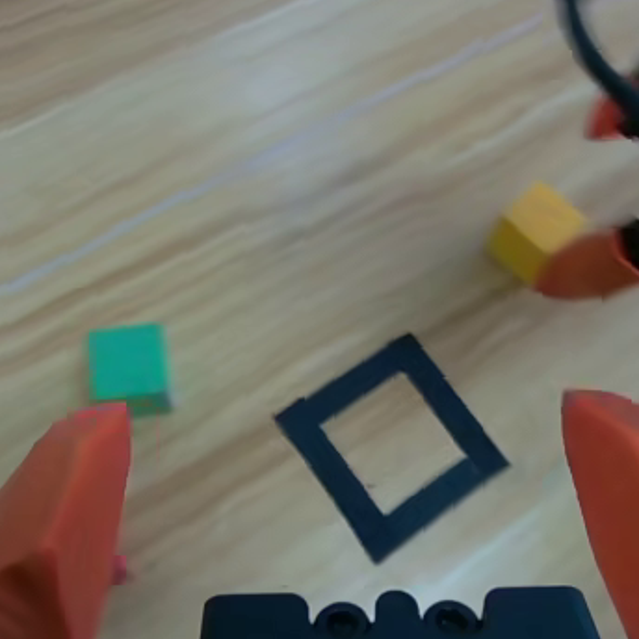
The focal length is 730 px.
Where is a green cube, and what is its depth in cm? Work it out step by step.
Position in the image: (129, 365)
Edge pixels: (125, 326), (130, 409)
Apparent span = √((130 - 125)² + (409 - 326)²) = 83 px
Real span ≈ 4.5 cm
Distance = focal length · real span / apparent span = 730 · 4.5 / 83 = 39.6 cm
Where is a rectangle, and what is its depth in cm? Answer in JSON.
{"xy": [391, 444], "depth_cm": 42.9}
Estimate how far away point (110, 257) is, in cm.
45.2
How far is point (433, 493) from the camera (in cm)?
42.1
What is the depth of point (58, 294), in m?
0.441
